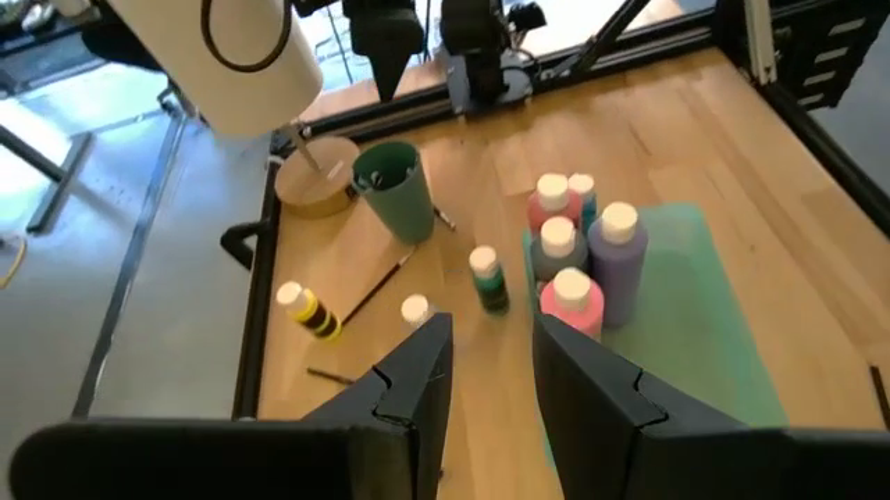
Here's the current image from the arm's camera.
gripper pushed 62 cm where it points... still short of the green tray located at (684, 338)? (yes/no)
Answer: no
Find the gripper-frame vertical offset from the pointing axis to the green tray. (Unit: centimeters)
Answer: down by 18.0 cm
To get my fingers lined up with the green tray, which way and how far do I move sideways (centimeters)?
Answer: right by 22.8 cm
